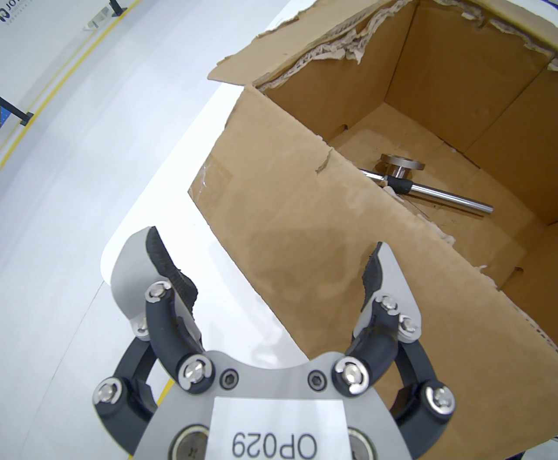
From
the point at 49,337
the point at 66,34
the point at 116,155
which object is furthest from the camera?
the point at 66,34

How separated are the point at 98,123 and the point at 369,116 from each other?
6.274 ft

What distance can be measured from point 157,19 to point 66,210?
1.901 metres

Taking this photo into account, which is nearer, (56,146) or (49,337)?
(49,337)

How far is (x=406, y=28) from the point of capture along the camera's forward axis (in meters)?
0.220

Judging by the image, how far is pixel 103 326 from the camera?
0.973m

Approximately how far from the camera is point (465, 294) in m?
0.089

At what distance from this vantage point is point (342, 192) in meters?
0.115

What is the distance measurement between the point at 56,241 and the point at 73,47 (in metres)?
2.061

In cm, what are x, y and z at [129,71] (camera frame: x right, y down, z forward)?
(-113.2, -130.8, 157.0)

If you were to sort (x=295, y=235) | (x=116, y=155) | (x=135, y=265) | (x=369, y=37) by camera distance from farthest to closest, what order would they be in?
1. (x=116, y=155)
2. (x=369, y=37)
3. (x=295, y=235)
4. (x=135, y=265)

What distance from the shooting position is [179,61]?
147.4 cm

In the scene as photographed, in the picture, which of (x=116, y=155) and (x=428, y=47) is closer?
(x=428, y=47)

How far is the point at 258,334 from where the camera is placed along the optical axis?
0.252m

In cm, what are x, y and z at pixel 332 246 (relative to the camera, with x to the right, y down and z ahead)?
(3.5, 0.7, 11.8)

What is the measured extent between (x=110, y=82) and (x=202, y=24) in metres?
0.884

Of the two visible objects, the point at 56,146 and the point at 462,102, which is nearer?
the point at 462,102

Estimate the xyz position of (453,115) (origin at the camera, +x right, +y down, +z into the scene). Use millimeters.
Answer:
(236, -154, 253)

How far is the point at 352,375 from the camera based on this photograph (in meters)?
0.061

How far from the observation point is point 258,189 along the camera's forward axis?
140 mm

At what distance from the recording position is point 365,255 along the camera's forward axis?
10.9cm

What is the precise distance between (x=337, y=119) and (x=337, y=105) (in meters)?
0.024

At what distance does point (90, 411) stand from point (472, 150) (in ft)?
5.092
